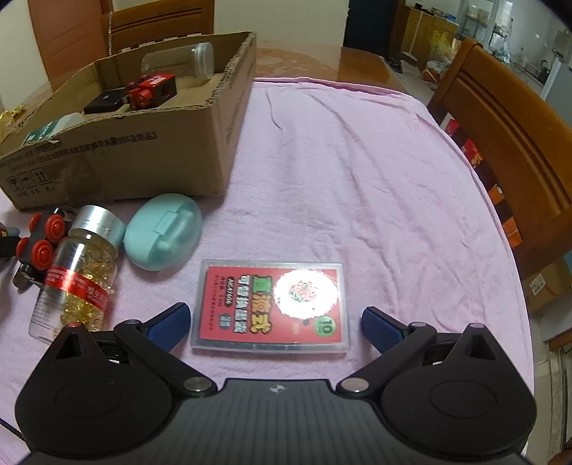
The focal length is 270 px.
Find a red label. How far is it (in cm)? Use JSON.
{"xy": [272, 308], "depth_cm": 14.3}
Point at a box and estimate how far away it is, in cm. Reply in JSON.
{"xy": [143, 150], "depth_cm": 14.8}
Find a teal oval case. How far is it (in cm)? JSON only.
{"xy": [163, 231], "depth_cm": 15.5}
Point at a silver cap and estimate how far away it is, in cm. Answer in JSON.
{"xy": [98, 225], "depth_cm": 13.8}
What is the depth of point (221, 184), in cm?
18.0
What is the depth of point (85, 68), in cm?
24.3
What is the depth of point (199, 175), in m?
0.169
